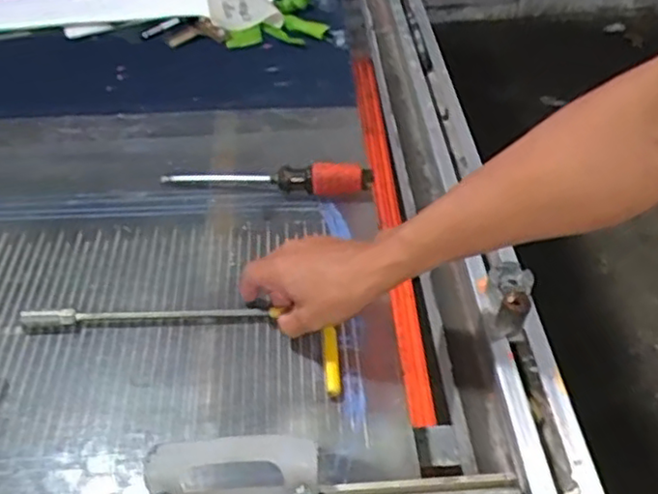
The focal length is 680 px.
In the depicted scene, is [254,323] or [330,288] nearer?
[330,288]

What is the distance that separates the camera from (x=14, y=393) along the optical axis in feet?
1.805

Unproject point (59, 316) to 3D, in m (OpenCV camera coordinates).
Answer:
(-0.235, 0.061, 0.590)

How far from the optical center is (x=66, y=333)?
589mm

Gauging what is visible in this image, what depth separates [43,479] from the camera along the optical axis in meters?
0.500

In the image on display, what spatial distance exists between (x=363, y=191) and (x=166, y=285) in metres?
0.230

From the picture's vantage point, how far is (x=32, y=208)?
2.291ft

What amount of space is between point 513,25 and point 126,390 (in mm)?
2281

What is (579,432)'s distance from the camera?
0.507 metres

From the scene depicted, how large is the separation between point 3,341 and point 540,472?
452mm

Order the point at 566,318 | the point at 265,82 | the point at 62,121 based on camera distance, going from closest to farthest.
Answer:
the point at 62,121 → the point at 265,82 → the point at 566,318

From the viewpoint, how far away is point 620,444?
1398 mm

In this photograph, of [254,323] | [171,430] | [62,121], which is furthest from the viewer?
[62,121]

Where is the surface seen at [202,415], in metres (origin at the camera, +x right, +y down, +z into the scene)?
(-0.102, 0.136, 0.548)

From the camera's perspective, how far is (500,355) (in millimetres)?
556

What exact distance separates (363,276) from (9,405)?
0.992 feet

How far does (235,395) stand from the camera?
1.813 feet

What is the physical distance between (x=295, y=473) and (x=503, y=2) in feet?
7.796

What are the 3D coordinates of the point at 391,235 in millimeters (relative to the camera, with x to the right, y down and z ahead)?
(49, -9, 525)

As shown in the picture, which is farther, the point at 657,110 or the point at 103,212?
the point at 103,212

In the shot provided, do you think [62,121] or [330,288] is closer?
[330,288]

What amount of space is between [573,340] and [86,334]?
121.8 cm

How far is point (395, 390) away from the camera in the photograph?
0.562m
